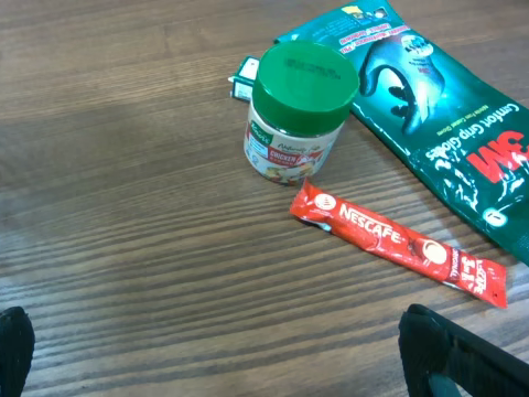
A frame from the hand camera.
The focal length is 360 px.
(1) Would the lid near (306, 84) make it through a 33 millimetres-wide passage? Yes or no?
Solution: No
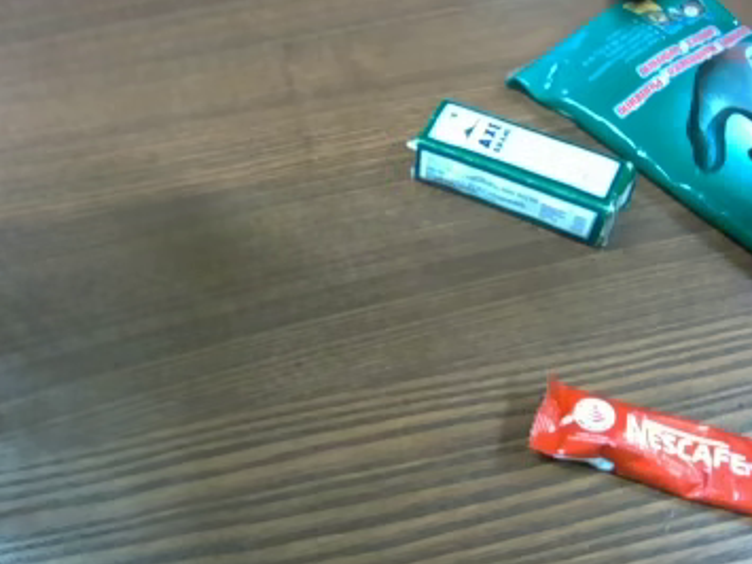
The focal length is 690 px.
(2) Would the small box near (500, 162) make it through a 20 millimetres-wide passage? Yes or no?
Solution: No
